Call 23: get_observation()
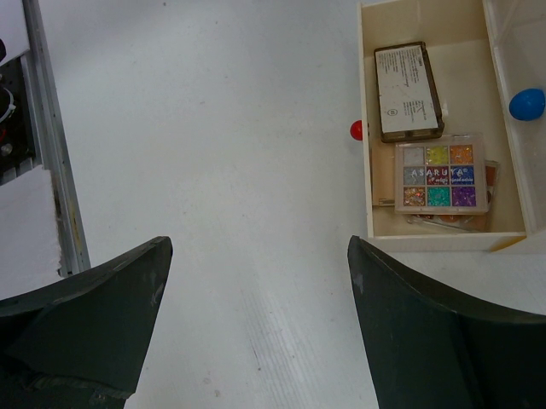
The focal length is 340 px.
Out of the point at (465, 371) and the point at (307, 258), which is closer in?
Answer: the point at (465, 371)
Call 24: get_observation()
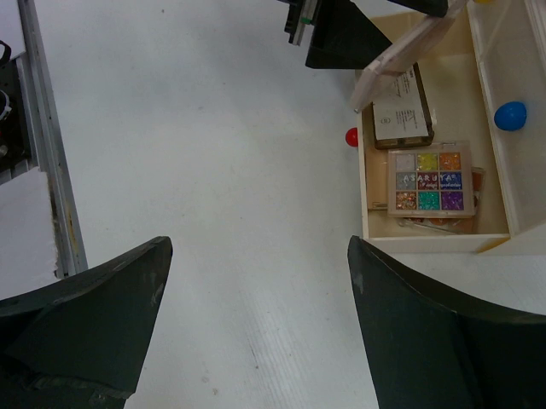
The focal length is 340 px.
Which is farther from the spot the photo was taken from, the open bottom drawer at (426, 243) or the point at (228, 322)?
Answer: the point at (228, 322)
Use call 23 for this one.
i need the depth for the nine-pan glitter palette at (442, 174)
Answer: 28.5 centimeters
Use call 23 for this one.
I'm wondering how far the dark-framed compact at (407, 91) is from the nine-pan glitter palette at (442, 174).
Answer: 9.0 centimeters
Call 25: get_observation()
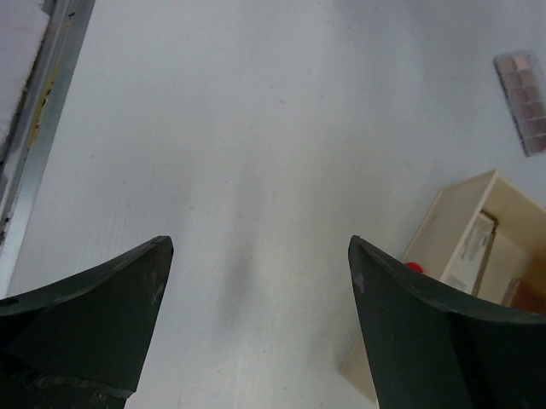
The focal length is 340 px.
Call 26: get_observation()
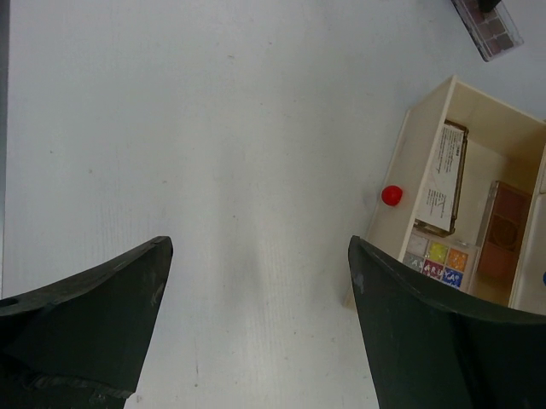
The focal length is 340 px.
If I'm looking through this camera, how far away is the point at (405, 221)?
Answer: 27.3 centimeters
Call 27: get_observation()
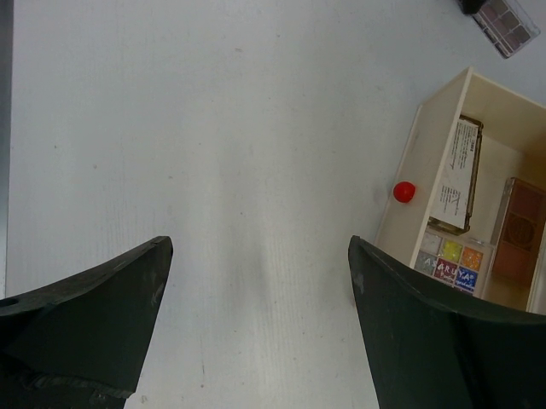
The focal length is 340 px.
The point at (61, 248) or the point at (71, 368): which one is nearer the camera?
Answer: the point at (71, 368)
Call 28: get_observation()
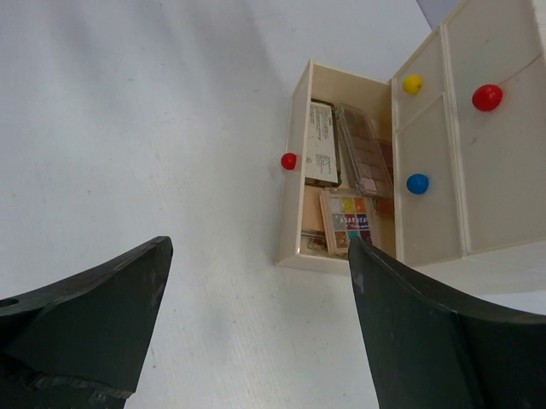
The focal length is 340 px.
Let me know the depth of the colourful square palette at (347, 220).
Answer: 36.7 centimeters
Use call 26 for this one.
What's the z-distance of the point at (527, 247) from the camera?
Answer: 27.2 centimeters
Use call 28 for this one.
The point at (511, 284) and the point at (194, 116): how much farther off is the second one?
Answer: 9.1 centimeters
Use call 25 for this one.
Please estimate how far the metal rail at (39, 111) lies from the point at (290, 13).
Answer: 27.6 centimeters
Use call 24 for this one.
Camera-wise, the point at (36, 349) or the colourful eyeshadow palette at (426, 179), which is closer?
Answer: the point at (36, 349)
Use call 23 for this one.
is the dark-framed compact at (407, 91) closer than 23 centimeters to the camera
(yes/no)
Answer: no
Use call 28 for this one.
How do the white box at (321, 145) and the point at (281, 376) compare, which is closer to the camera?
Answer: the point at (281, 376)
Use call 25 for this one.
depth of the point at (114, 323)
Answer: 9.8 centimeters
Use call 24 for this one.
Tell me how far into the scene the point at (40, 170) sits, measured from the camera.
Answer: 46.5 centimeters
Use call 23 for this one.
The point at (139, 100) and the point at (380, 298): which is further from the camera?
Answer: the point at (139, 100)
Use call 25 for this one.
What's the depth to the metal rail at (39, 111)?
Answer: 30.5 centimeters
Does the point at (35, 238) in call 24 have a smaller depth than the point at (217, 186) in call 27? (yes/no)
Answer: no
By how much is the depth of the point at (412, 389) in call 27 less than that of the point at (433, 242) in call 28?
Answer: 19.4 centimeters
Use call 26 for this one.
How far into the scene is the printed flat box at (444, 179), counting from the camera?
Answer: 32.0 centimeters
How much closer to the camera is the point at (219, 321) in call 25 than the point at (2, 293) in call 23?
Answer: 11.6 centimeters
